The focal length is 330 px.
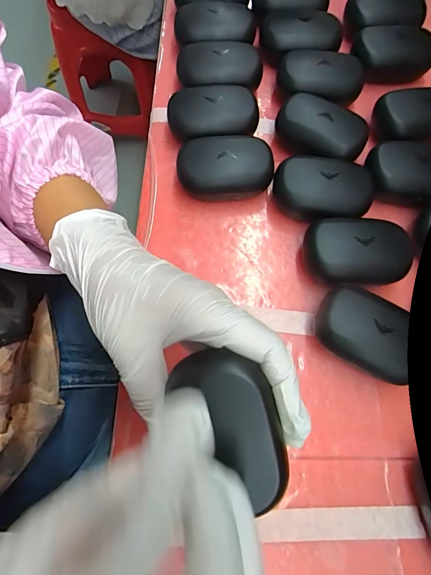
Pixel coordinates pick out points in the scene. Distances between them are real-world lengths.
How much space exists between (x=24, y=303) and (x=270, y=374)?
15.0cm

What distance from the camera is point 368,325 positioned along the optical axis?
23.7 centimetres

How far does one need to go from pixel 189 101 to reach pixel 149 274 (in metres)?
0.213

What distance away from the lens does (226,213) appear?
30.7 centimetres

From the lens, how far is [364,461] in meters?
0.241

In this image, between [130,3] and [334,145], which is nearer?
[334,145]

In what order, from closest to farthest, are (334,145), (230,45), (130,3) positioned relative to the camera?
1. (334,145)
2. (230,45)
3. (130,3)

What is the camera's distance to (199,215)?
1.005 feet

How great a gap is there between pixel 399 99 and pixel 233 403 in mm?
327

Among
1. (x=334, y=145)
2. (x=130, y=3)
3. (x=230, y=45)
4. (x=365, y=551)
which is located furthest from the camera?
(x=130, y=3)

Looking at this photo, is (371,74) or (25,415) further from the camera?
(371,74)

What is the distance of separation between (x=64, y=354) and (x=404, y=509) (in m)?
0.294

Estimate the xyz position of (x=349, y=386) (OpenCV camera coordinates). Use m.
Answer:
(0.106, 0.078, 0.258)

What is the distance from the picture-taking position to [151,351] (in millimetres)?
168

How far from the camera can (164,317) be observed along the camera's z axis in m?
0.167

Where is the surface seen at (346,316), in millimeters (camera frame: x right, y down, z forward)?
(96, 21, 239)

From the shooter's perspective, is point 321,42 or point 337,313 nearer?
point 337,313

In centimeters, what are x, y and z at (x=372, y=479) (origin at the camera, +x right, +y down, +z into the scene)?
(11.4, 13.9, 23.7)

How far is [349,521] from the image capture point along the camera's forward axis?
0.228m

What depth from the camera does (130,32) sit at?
2.680 feet

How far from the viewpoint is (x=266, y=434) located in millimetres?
160

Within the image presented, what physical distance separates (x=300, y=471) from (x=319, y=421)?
0.126 feet

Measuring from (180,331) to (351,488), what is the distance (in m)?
0.181
